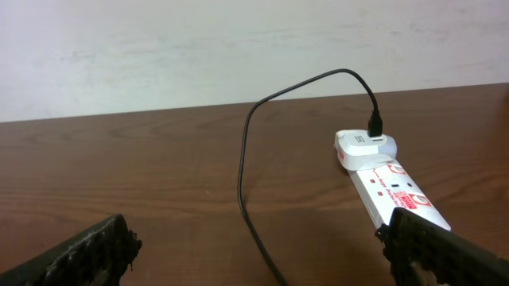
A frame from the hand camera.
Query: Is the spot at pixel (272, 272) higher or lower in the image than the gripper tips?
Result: lower
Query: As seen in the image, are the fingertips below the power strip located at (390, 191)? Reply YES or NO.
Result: YES
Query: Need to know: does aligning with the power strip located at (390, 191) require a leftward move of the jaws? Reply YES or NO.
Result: NO
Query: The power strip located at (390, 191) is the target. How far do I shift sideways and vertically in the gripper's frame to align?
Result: 15.9 centimeters right and 10.5 centimeters down
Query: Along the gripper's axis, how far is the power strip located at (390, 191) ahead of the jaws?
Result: 17.7 centimeters
